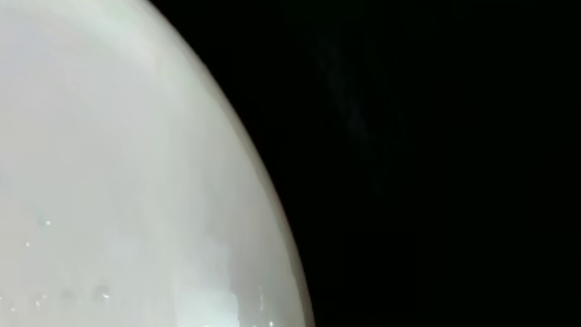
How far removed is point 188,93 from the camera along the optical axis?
0.108 metres

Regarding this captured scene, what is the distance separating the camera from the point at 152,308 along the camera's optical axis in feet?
0.378

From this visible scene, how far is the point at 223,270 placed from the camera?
0.110m

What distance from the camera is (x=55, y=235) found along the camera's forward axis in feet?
0.397

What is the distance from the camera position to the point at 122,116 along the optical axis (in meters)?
0.114

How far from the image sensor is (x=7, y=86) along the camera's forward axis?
12.2 cm

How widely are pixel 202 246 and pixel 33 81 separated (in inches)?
2.05

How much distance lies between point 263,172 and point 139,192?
0.092 ft

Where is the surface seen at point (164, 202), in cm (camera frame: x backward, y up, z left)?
(-11.3, -0.8, 2.6)

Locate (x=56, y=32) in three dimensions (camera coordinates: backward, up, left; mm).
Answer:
(-117, 27, 49)

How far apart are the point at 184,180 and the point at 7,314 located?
59mm

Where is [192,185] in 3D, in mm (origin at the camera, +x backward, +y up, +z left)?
(-111, -5, 20)

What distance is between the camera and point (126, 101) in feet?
0.373

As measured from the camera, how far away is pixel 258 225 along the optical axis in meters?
0.107

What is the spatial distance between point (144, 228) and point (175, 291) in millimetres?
15

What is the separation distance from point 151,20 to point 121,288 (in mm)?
57

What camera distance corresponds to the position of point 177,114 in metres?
0.110
